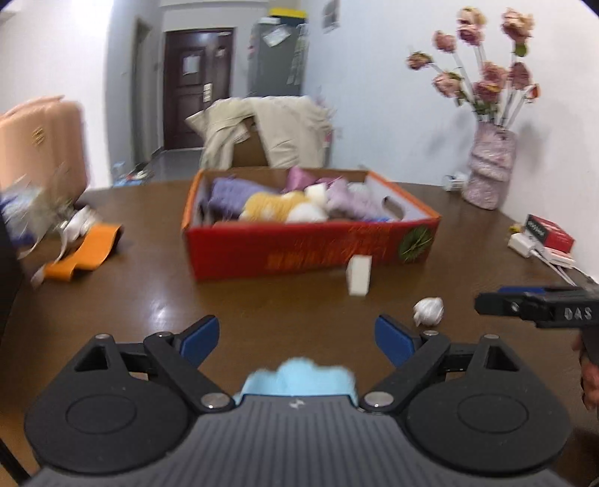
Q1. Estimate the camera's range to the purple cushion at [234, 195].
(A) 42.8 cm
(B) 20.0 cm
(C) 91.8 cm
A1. A

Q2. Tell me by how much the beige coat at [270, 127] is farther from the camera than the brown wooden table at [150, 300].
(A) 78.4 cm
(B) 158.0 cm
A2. A

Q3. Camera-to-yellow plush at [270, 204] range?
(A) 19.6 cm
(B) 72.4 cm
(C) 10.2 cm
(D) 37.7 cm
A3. D

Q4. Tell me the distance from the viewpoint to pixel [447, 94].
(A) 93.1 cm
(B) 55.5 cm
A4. B

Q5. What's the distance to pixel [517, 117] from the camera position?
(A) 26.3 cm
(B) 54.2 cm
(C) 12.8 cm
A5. B

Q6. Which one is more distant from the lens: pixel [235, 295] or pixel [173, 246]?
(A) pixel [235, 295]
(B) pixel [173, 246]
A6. B

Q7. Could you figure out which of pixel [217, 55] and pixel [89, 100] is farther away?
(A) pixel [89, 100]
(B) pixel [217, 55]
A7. B

